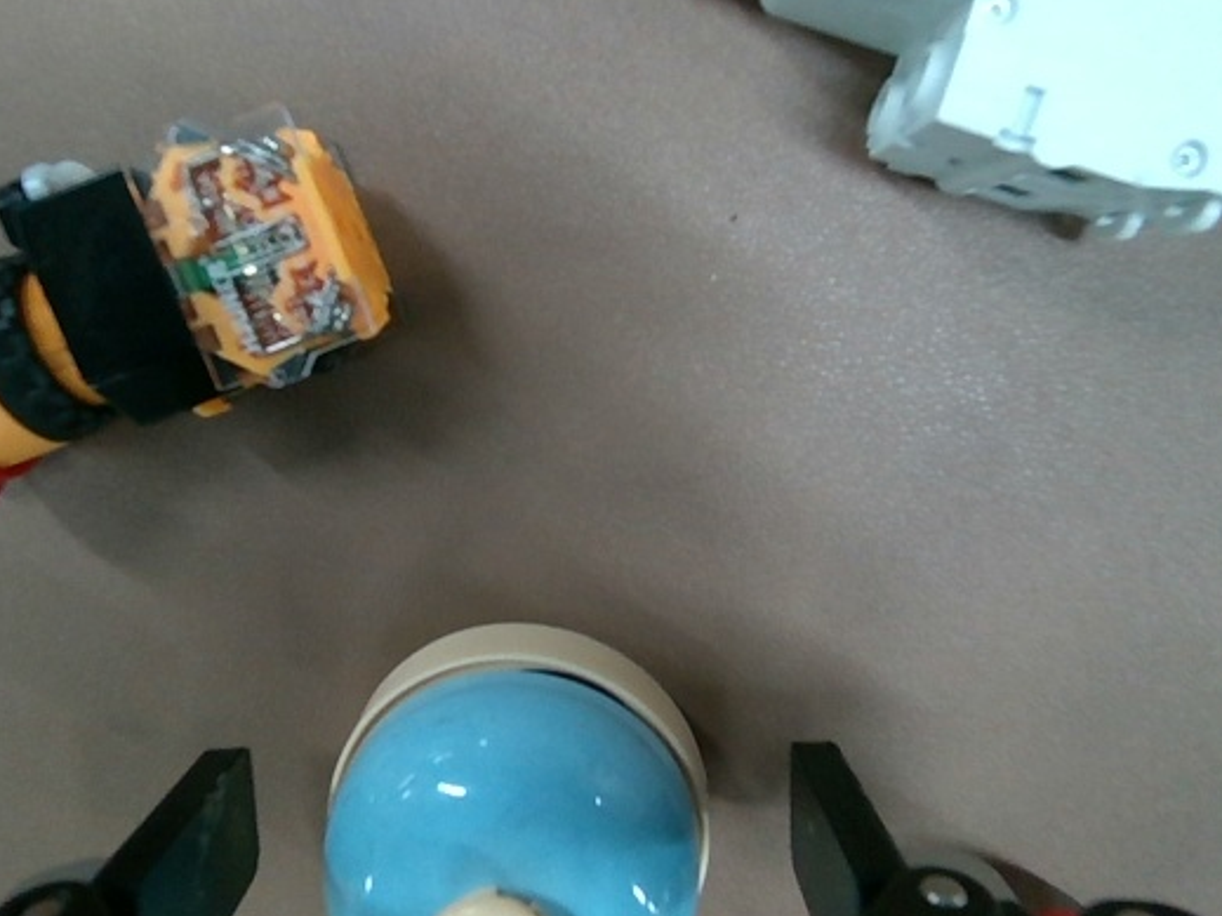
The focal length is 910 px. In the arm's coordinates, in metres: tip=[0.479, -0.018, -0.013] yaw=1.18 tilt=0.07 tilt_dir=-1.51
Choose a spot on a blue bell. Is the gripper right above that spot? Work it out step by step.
Blue bell: at (516, 827)
Where the gripper would land: (522, 761)
Gap right in the picture ≈ 0.003 m
Gap up in the picture ≈ 0.011 m (as if seen from straight overhead; perspective puts the point's pixel below the landing spot)
Picture right, in the arm's axes = (cos(yaw), sin(yaw)) = (cos(1.18), sin(1.18)) = (0.381, 0.925)
Picture up, in the arm's axes = (-sin(yaw), cos(yaw)) = (-0.925, 0.381)
Move = gap right * picture right + gap up * picture up = 0.003 * (0.381, 0.925) + 0.011 * (-0.925, 0.381) = (-0.009, 0.007) m
Target = tip + move = (0.479, -0.018) + (-0.009, 0.007) = (0.470, -0.011) m
Length of the move = sqrt((-0.009)^2 + 0.007^2) = 0.011 m
Lined up (within 0.02 m)? 0.011 < 0.02, so yes
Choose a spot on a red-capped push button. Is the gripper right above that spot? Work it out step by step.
Red-capped push button: at (107, 321)
Where the gripper would land: (522, 761)
Gap right in the picture ≈ -0.049 m
Gap up in the picture ≈ 0.080 m
Picture right, in the arm's axes = (cos(yaw), sin(yaw)) = (cos(1.18), sin(1.18)) = (0.381, 0.925)
Picture up, in the arm's axes = (-sin(yaw), cos(yaw)) = (-0.925, 0.381)
Move = gap right * picture right + gap up * picture up = -0.049 * (0.381, 0.925) + 0.080 * (-0.925, 0.381) = (-0.093, -0.015) m
Target = tip + move = (0.479, -0.018) + (-0.093, -0.015) = (0.386, -0.033) m
Length of the move = sqrt((-0.093)^2 + (-0.015)^2) = 0.094 m
Lined up (within 0.02 m)? 0.094 >= 0.02, so no
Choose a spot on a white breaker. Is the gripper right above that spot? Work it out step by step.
White breaker: at (1060, 38)
Where the gripper would land: (522, 761)
Gap right in the picture ≈ 0.070 m
Gap up in the picture ≈ 0.111 m
Picture right, in the arm's axes = (cos(yaw), sin(yaw)) = (cos(1.18), sin(1.18)) = (0.381, 0.925)
Picture up, in the arm's axes = (-sin(yaw), cos(yaw)) = (-0.925, 0.381)
Move = gap right * picture right + gap up * picture up = 0.070 * (0.381, 0.925) + 0.111 * (-0.925, 0.381) = (-0.076, 0.107) m
Target = tip + move = (0.479, -0.018) + (-0.076, 0.107) = (0.403, 0.089) m
Length of the move = sqrt((-0.076)^2 + 0.107^2) = 0.131 m
Lined up (within 0.02 m)? 0.131 >= 0.02, so no
